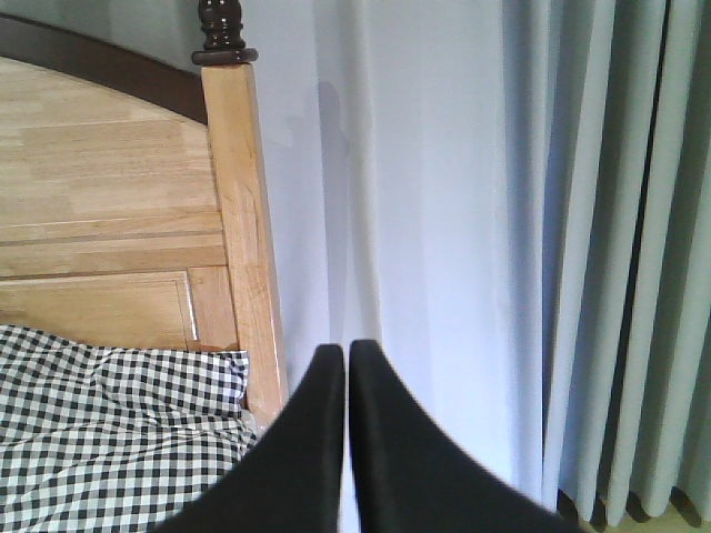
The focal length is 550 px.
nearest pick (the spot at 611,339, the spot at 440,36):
spot at 440,36
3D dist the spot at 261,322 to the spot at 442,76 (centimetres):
48.8
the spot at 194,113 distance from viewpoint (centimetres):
79.5
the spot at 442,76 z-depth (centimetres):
88.8
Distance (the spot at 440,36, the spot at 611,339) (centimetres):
67.1
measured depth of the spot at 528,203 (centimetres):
96.8
